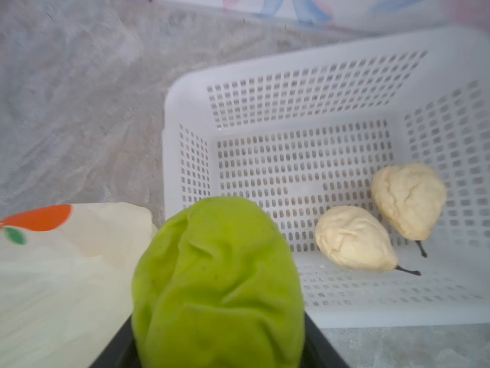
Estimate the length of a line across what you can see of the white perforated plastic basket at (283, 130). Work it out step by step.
Physical span ≈ 27.3 cm
Opposite edges: (344, 43), (355, 326)
Span in pixels = √((355 − 344)² + (326 − 43)²) = 283 px
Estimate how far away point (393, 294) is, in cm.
20.8
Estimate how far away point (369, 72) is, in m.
0.256
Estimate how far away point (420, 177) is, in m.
0.245
